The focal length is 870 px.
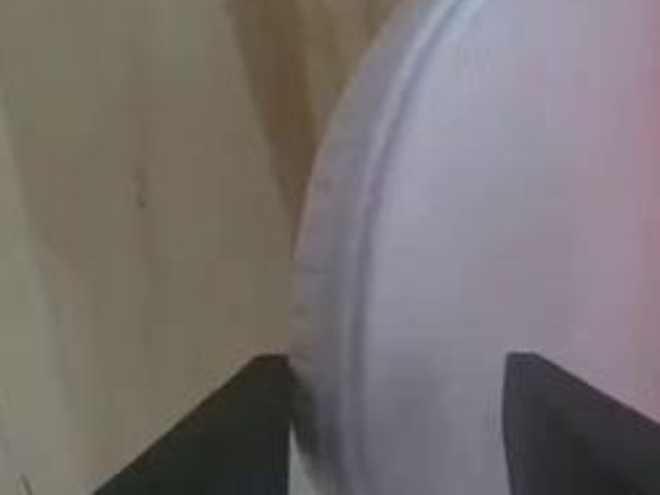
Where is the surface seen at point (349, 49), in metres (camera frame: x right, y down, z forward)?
(0.007, -0.065, 0.283)

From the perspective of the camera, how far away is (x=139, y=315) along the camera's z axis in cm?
26.9

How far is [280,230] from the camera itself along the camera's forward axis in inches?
11.12

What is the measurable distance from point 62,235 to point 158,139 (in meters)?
0.041

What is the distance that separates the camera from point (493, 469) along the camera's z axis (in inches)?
4.67

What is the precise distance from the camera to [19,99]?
24.9 centimetres

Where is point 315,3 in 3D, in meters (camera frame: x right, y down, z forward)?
(-0.005, -0.079, 0.277)

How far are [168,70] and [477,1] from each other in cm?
16.9

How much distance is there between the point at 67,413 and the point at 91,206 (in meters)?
0.064

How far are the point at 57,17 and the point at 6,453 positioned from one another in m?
0.131

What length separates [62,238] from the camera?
258 millimetres

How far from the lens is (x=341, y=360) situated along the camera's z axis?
107 millimetres

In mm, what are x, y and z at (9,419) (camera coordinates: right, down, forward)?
(-97, 52, 260)

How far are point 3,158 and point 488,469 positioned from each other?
18.4 centimetres

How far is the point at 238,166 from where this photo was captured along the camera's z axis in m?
0.275

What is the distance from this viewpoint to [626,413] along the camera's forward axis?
8.7 centimetres

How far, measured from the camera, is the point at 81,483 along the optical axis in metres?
0.269

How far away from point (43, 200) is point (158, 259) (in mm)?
39
